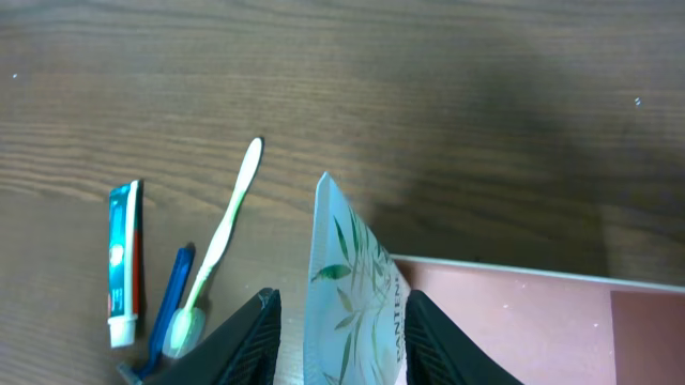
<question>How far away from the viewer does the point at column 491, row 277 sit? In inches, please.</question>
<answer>around 10.2 in</answer>
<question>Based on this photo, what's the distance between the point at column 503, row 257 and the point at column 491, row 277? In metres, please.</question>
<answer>around 0.018 m</answer>
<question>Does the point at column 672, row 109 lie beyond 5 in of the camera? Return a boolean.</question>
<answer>true</answer>
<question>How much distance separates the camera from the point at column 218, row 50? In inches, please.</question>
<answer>around 14.2 in</answer>
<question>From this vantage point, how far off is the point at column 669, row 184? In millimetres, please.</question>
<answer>around 254 mm</answer>
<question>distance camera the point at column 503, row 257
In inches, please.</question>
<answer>around 10.3 in</answer>
